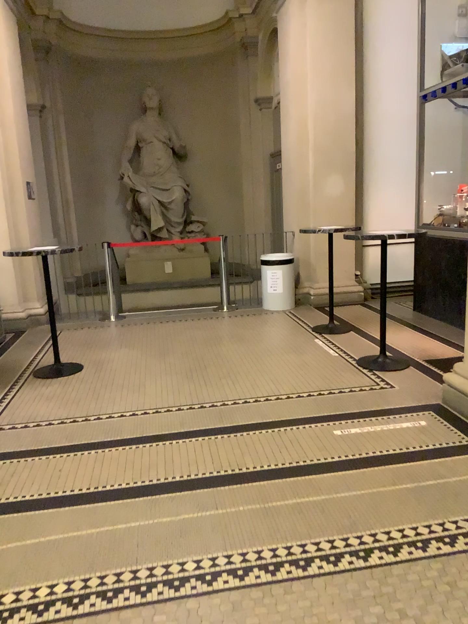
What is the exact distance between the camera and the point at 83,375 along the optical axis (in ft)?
14.6

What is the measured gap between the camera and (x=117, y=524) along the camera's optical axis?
2354 millimetres

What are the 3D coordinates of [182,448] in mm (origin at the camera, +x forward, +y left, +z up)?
(3051, 296, -845)

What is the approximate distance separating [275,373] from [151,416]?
3.92ft

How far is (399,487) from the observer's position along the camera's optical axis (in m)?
2.53

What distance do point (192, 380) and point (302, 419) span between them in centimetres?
114

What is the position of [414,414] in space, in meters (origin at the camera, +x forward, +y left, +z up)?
(3.36, -1.18, -0.71)

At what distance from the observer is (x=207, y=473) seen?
2752 mm

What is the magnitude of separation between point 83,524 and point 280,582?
3.17 feet

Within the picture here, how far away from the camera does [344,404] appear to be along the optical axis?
3578 millimetres

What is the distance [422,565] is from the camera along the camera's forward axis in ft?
6.50

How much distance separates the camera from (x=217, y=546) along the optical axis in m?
2.16

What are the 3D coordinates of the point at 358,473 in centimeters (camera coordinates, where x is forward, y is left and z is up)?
(269, -65, -87)

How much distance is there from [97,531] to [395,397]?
7.34ft

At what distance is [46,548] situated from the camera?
220cm

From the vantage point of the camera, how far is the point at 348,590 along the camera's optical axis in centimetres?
188

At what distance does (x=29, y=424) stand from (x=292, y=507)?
1978mm
